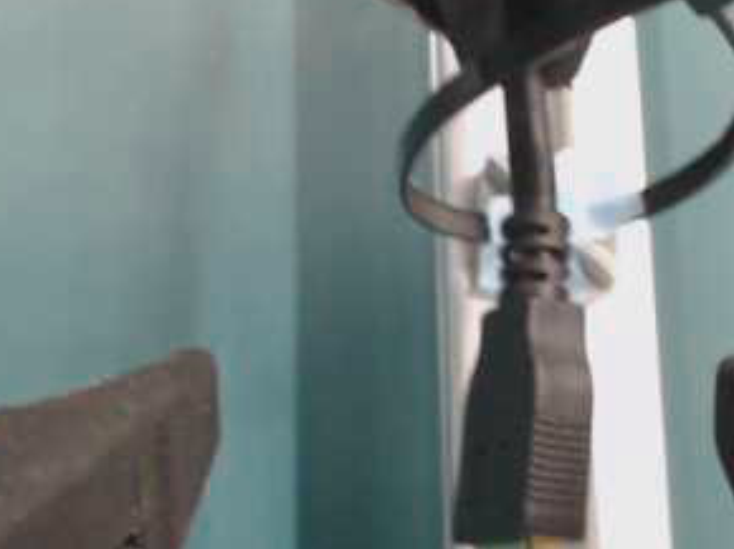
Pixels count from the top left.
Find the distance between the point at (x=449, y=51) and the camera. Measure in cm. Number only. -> 25.7
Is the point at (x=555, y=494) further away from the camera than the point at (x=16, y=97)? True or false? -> False.
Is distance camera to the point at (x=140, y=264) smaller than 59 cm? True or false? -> True.
